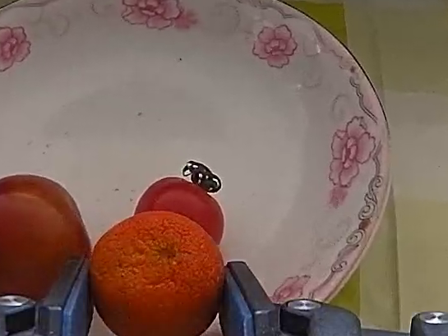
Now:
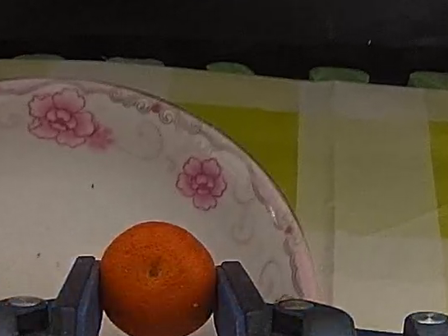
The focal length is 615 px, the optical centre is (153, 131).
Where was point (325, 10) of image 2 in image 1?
out of view
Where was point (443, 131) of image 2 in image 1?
out of view
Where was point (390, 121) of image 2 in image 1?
[419, 10]
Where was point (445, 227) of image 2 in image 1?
out of view
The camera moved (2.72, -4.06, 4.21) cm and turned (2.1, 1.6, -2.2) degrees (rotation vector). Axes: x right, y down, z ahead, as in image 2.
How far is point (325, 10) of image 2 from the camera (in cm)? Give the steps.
In image 1: out of view, so can't triangulate
Depth: about 24.7 cm
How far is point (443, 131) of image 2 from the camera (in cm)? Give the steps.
In image 1: out of view, so can't triangulate
Depth: about 23.6 cm
